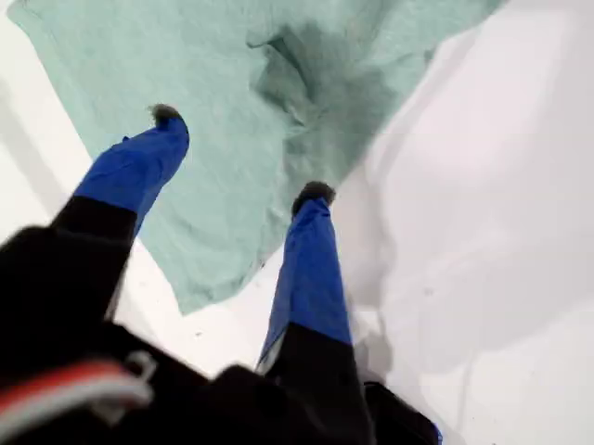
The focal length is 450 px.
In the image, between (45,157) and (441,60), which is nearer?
(441,60)

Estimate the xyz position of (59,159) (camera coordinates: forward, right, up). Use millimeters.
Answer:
(375, -191, 51)

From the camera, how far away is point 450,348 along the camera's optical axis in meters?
0.333

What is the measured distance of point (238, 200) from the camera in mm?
347

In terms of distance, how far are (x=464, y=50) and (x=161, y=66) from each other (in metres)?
0.196

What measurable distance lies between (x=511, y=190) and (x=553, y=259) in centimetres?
4.9

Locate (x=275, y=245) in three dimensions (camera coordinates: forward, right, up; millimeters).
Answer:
(351, -15, -17)

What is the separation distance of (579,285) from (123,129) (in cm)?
32.6

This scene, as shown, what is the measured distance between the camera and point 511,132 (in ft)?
0.837

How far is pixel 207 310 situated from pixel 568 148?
292mm

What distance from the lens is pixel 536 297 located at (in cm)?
28.8

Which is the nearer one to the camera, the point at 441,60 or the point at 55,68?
the point at 441,60

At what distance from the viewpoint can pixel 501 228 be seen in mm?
279

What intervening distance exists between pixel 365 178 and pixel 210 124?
118mm

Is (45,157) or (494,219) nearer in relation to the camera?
(494,219)

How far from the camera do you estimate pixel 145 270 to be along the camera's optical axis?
1.301ft

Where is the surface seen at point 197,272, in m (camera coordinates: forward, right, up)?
(0.383, -0.082, -0.042)

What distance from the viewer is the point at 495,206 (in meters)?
0.275

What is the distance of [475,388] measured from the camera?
1.107 feet

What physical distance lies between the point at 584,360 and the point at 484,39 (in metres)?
0.211

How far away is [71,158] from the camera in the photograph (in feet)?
1.219
